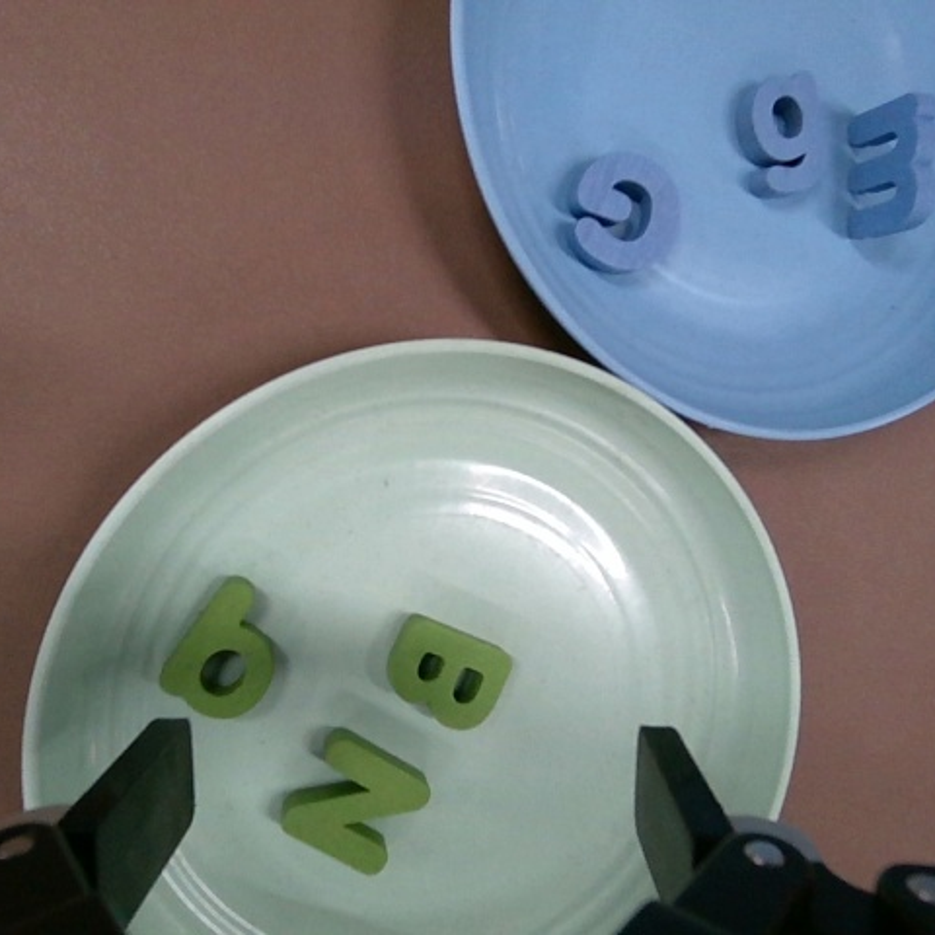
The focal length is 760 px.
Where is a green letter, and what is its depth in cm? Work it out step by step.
Pixel: (326, 817)
Opposite edges: (322, 851), (387, 754)
Apparent size = √((387 − 322)² + (851 − 754)²) = 117 px
True size ≈ 3.1 cm
Depth = focal length × true size / apparent size = 760 × 3.1 / 117 = 20.1 cm
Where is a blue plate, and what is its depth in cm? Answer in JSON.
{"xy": [776, 326], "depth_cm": 22.7}
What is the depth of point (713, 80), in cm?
21.7
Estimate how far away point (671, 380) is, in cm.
20.7
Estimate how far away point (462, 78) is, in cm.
17.5
